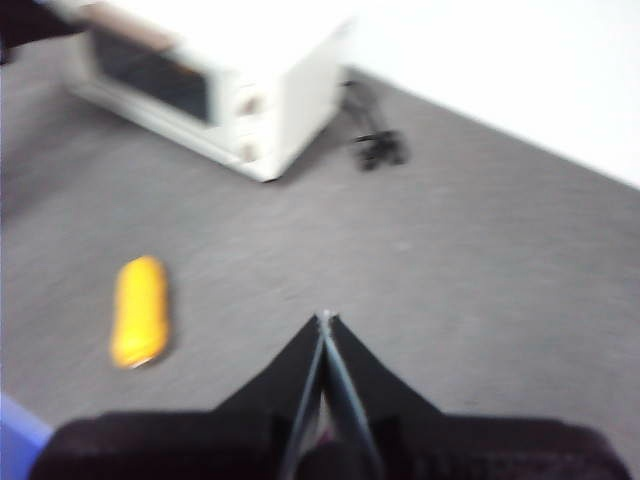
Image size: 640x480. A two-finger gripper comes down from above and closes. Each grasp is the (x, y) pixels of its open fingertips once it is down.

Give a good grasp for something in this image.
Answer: [[113, 317], [175, 310]]

